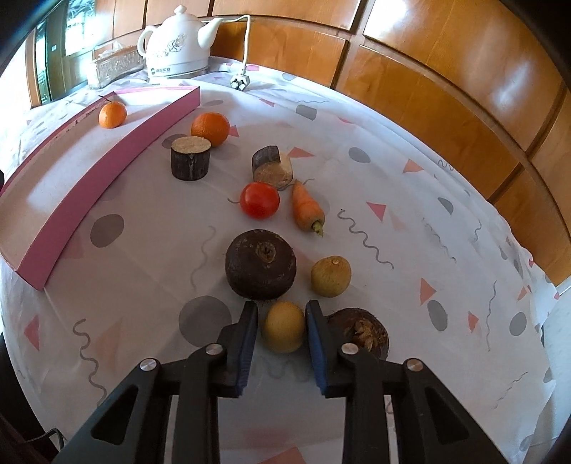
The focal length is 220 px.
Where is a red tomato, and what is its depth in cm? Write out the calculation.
Location: (258, 197)
Opposite edges: (240, 195), (278, 206)
Apparent span = sqrt((278 - 240)^2 + (206 - 195)^2) = 40 px
Real span ≈ 2.8 cm
Depth = focal length * real span / apparent span = 220 * 2.8 / 40 = 15.4 cm
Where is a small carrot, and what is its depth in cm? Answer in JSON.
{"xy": [308, 213], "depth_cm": 15.5}
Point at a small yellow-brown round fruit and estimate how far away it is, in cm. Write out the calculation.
Location: (284, 324)
Opposite edges: (262, 325), (304, 329)
Apparent span = sqrt((304 - 262)^2 + (329 - 325)^2) = 42 px
Real span ≈ 2.1 cm
Depth = focal length * real span / apparent span = 220 * 2.1 / 42 = 11.0 cm
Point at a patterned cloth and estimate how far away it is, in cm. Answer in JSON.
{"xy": [137, 286], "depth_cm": 11.2}
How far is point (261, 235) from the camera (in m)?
0.130
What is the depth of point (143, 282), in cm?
11.5
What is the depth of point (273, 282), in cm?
11.7
